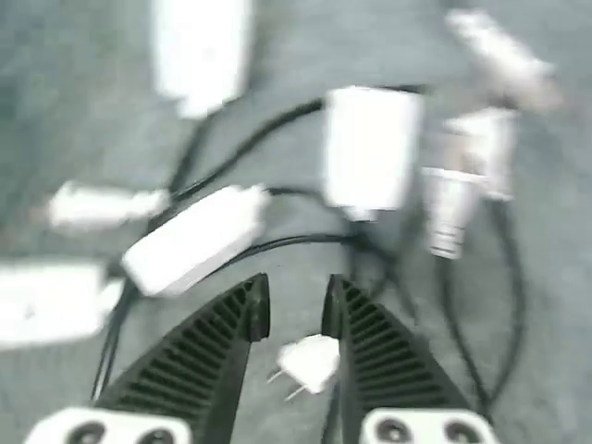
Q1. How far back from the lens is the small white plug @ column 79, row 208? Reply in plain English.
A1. About 170 mm from the camera.

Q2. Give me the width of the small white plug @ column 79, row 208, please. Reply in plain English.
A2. I'd say 17 mm.

